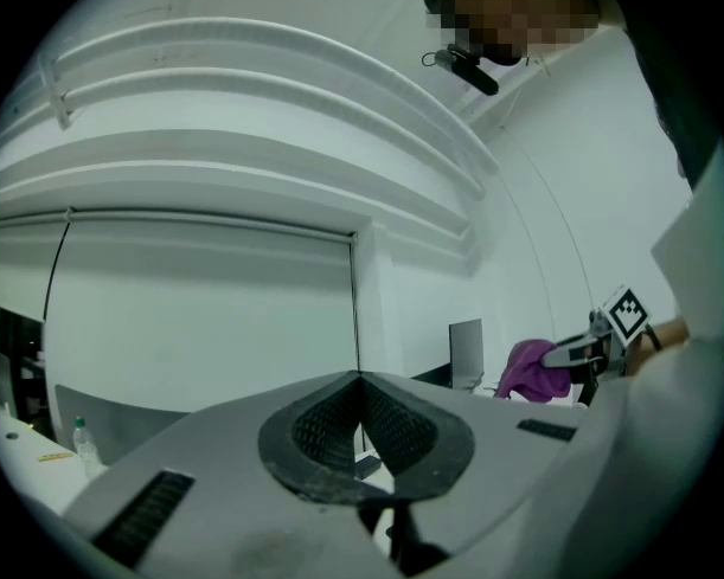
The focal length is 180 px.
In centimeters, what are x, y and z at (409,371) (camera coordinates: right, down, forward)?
(23.8, 41.2, 84.1)

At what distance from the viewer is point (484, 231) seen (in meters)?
1.332

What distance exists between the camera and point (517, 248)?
1.120 metres

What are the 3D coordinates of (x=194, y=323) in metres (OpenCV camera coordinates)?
(-0.680, 0.145, 0.563)

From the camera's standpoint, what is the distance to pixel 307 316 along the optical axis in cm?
82.5

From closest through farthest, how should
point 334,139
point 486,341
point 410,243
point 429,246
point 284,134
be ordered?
point 284,134, point 334,139, point 410,243, point 429,246, point 486,341

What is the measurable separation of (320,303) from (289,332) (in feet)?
0.668

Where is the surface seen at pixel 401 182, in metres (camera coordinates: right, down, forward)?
(0.235, -0.636, 0.954)

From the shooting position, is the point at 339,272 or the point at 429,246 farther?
the point at 429,246

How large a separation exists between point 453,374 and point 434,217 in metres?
1.116

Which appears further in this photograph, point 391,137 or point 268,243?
point 268,243

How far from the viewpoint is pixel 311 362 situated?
781 millimetres

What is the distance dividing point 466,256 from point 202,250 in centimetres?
184.4

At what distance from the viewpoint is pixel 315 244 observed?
0.933m

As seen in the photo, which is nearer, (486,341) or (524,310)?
(524,310)

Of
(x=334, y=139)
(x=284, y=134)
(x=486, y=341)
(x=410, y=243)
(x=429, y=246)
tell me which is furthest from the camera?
(x=486, y=341)

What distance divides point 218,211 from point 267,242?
0.952 ft

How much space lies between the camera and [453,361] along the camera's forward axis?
0.595m

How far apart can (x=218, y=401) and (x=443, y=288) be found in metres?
1.361

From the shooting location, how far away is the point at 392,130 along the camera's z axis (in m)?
0.611

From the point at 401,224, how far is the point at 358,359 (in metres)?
0.826

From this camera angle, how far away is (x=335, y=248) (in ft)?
3.266

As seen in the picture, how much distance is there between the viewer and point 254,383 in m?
0.635
